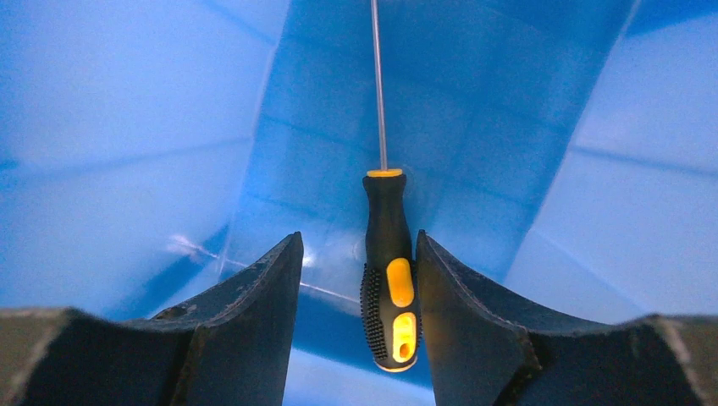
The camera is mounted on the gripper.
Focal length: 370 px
What direction, left or right, puts the gripper in line with the screwdriver near (389, 255)? -> right
Estimate the straight-line distance from the gripper tips to the blue bin near (128, 101). -> roughly 96mm
